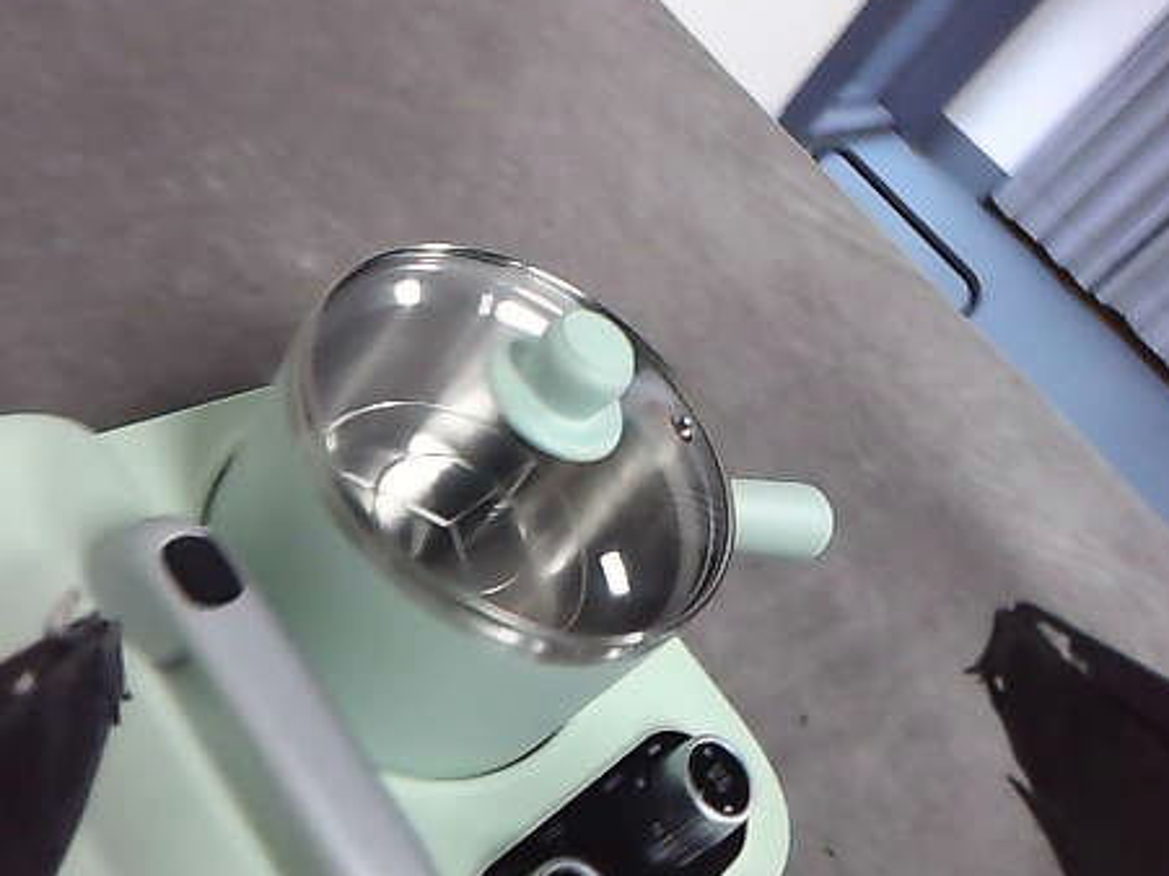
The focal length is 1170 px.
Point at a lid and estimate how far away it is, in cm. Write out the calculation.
Position in the image: (535, 517)
Edge pixels: (320, 308), (706, 597)
Apparent span = sqrt((706 - 320)^2 + (597 - 308)^2) = 482 px
Physical span ≈ 15.1 cm
Depth = focal length * physical span / apparent span = 1170 * 15.1 / 482 = 36.7 cm
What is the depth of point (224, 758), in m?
0.312
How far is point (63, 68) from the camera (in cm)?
60.0
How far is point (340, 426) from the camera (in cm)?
37.0
